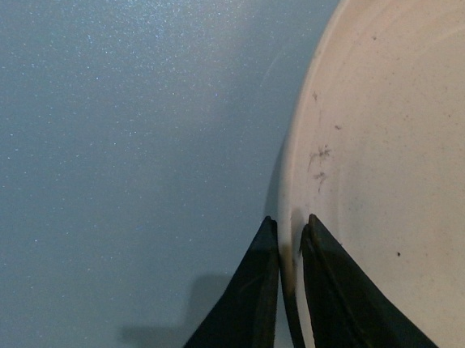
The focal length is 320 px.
How far is the plate @ (402, 145) from the tool's pointing line, up or down, in the wrist camera image? (Unit: centimeters) 1.5 cm up.
How much does the wrist need to advance for the fingertips to be even with the plate @ (402, 145)? (Unit: centimeters) Around 2.5 cm.
Sideways, where's the plate @ (402, 145) compared to the fingertips? (Unit: centimeters) 4.3 cm to the right.
